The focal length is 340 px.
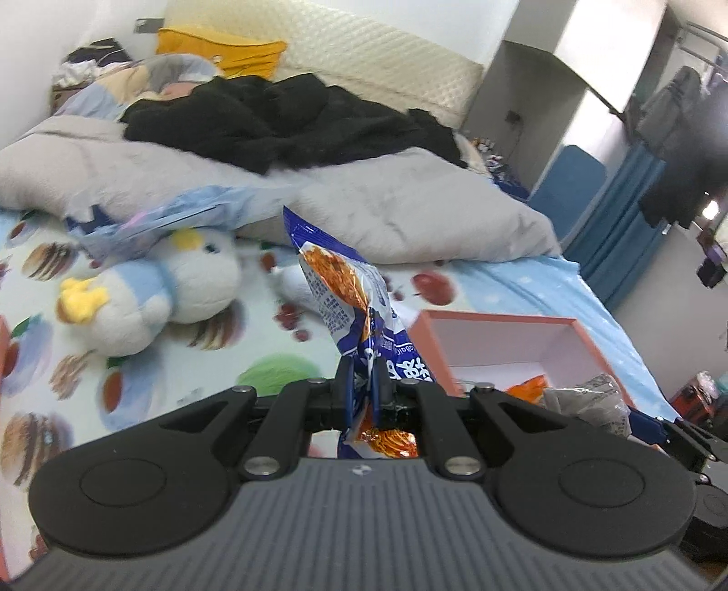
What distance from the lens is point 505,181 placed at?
1877mm

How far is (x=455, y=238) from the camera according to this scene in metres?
0.66

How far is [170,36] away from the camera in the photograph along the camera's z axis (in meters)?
1.08

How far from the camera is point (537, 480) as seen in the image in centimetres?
5.1

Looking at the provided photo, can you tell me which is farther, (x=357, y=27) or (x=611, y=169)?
(x=611, y=169)

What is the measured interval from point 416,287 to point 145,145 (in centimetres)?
59.9

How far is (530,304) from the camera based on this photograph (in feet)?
2.34

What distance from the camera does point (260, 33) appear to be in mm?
1290

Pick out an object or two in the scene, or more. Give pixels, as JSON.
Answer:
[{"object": "bedsheet", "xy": [55, 282]}]

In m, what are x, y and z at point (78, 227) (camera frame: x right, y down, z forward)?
(-0.333, -0.068, 0.291)

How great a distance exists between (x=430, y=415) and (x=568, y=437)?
3.6 cm

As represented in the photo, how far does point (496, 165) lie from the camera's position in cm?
193.9

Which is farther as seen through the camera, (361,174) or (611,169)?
(611,169)

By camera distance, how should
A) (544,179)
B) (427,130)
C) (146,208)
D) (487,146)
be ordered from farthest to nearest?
(487,146), (544,179), (427,130), (146,208)

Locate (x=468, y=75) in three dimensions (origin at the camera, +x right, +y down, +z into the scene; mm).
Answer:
(630, -1249, 1677)

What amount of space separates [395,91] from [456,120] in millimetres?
436

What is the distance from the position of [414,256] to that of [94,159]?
63.9 cm

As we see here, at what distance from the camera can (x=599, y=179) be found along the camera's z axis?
4.666 ft
